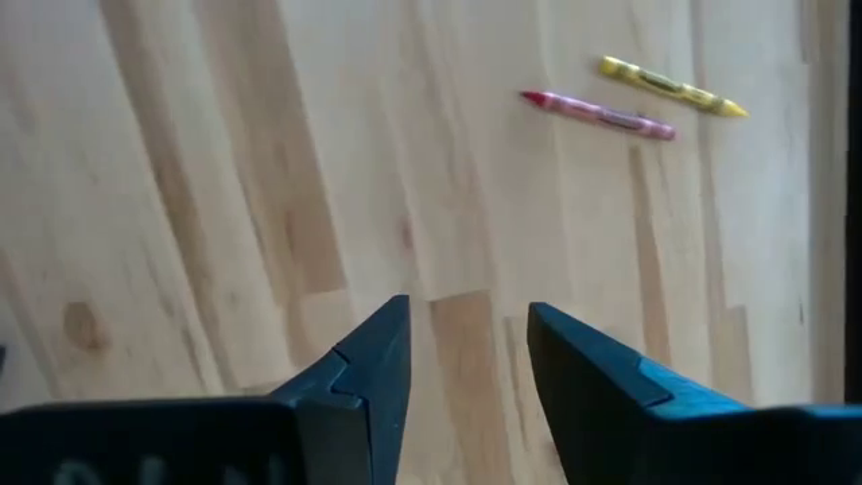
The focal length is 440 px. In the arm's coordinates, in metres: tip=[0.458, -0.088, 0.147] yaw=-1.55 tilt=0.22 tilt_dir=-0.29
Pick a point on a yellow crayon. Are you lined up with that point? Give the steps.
Yellow crayon: at (672, 86)
Where the gripper would land: (439, 236)
Error right in the image ≈ 0.136 m
Error up in the image ≈ 0.087 m
Image right, in the arm's axes = (cos(yaw), sin(yaw)) = (cos(-1.55), sin(-1.55)) = (0.021, -1.000)
Image up, in the arm's axes = (-sin(yaw), cos(yaw)) = (1.000, 0.021)
Move = error right × image right + error up × image up = 0.136 × (0.021, -1.000) + 0.087 × (1.000, 0.021) = (0.090, -0.134) m
Target = tip + move = (0.458, -0.088) + (0.090, -0.134) = (0.548, -0.222) m
Distance to move = √(0.090² + (-0.134)²) = 0.161 m
Lined up (within 0.02 m)? 0.161 ≥ 0.02, so no
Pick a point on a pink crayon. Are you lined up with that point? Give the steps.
Pink crayon: at (595, 113)
Where the gripper would land: (439, 236)
Error right in the image ≈ 0.090 m
Error up in the image ≈ 0.071 m
Image right, in the arm's axes = (cos(yaw), sin(yaw)) = (cos(-1.55), sin(-1.55)) = (0.021, -1.000)
Image up, in the arm's axes = (-sin(yaw), cos(yaw)) = (1.000, 0.021)
Move = error right × image right + error up × image up = 0.090 × (0.021, -1.000) + 0.071 × (1.000, 0.021) = (0.073, -0.089) m
Target = tip + move = (0.458, -0.088) + (0.073, -0.089) = (0.531, -0.177) m
Distance to move = √(0.073² + (-0.089)²) = 0.115 m
Lined up (within 0.02 m)? 0.115 ≥ 0.02, so no
